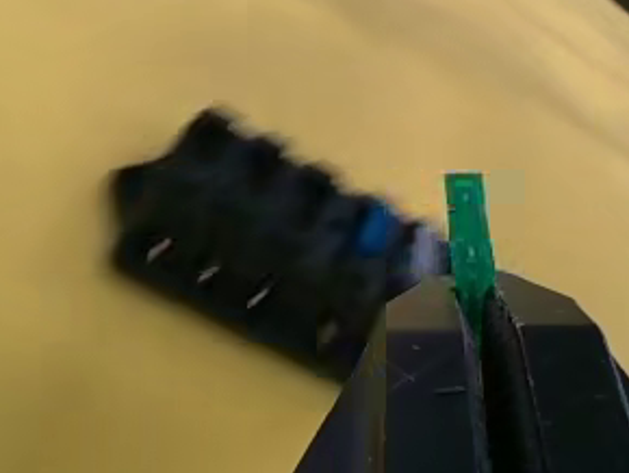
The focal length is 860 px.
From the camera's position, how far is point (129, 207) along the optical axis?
0.231 metres

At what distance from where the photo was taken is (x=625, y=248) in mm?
349

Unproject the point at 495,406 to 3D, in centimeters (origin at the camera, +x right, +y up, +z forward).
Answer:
(1.6, -1.5, 7.5)

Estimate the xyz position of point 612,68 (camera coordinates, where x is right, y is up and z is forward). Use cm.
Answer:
(16.1, 9.1, 45.5)

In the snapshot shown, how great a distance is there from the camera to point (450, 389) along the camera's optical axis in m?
0.069

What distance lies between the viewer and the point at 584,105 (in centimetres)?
41.1

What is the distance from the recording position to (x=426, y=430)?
0.213 ft

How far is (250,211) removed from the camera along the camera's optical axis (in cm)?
22.3

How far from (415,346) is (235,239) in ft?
0.498

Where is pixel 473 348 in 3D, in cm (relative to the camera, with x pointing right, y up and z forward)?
(1.4, -1.0, 7.4)

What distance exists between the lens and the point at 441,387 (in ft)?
0.226

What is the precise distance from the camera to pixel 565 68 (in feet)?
1.405

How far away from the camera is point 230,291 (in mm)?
223
